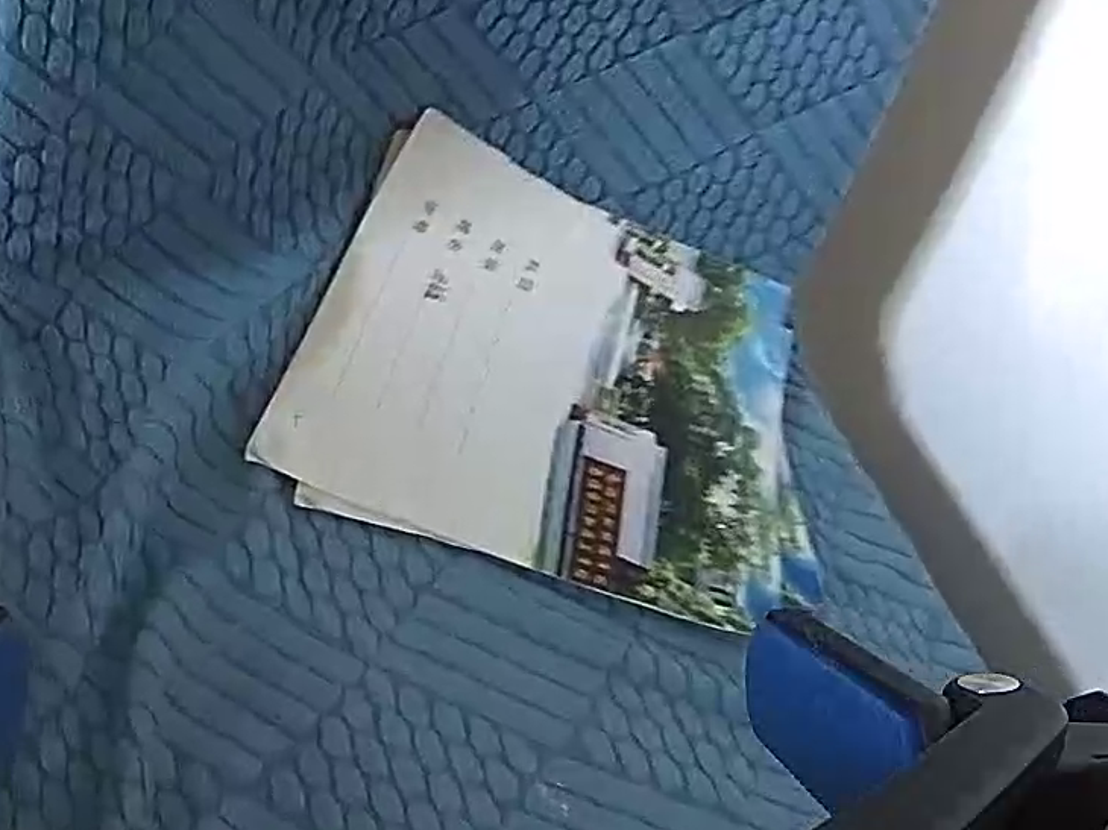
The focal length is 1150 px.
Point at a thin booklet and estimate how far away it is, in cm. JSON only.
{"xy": [521, 375], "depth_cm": 42.9}
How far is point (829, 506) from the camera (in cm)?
43.7
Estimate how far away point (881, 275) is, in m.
0.57
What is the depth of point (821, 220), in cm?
47.0
